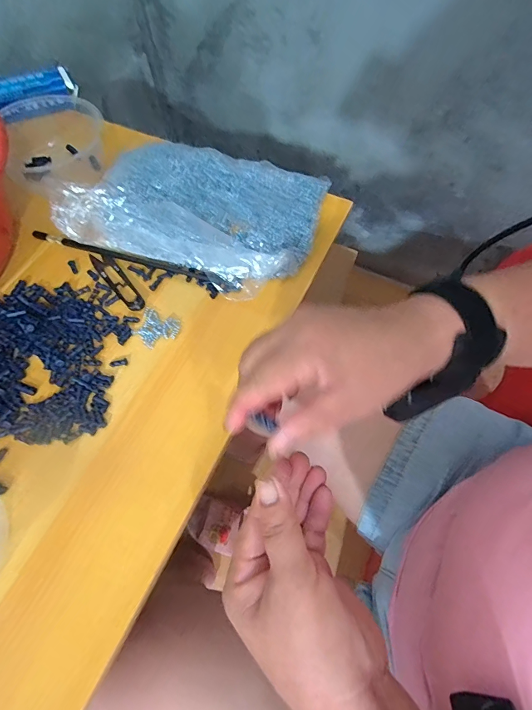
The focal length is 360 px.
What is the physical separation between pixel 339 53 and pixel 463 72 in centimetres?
19.7

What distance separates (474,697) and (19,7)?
87.3 cm

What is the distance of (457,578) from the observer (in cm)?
24.0

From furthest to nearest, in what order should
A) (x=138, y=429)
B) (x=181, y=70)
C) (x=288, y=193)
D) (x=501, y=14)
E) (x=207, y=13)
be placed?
(x=181, y=70)
(x=207, y=13)
(x=501, y=14)
(x=288, y=193)
(x=138, y=429)

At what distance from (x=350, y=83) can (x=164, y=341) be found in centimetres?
58.6

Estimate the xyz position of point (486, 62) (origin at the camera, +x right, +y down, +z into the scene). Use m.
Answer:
(0.320, -0.425, 0.523)

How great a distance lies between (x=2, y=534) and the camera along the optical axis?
10.67 inches

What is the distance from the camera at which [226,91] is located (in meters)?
0.729

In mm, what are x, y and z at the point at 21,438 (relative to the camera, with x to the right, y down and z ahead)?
(-208, 71, 306)

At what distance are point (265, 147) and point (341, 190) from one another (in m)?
0.193

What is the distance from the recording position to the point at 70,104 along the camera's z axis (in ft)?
1.641

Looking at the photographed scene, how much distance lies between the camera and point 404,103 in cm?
61.2

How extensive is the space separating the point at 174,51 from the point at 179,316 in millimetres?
655

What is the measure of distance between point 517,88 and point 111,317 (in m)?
0.658

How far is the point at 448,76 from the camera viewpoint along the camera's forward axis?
1.825 feet

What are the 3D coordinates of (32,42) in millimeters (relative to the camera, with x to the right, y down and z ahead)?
(-349, -467, 539)

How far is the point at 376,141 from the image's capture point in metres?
0.680

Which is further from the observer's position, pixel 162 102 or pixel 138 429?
pixel 162 102

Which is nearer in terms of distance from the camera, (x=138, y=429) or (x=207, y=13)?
(x=138, y=429)

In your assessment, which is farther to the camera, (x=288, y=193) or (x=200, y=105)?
(x=200, y=105)

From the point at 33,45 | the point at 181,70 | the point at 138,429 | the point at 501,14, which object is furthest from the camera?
the point at 181,70

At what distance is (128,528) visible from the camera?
27.8 centimetres

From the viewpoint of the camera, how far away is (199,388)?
332 mm
